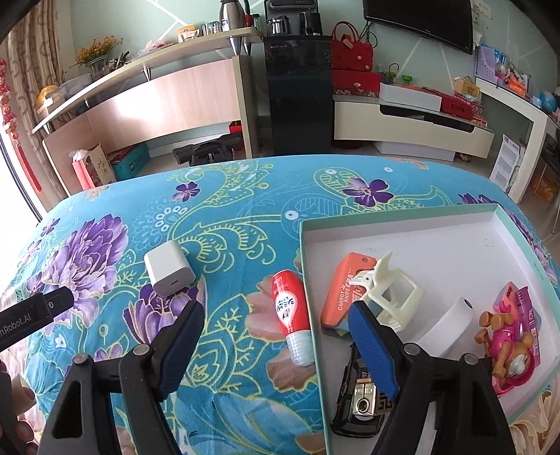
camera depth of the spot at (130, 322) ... 168 mm
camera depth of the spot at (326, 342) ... 151 mm
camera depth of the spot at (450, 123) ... 1046 mm
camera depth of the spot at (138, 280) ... 205 mm
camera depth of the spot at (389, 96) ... 1039 mm
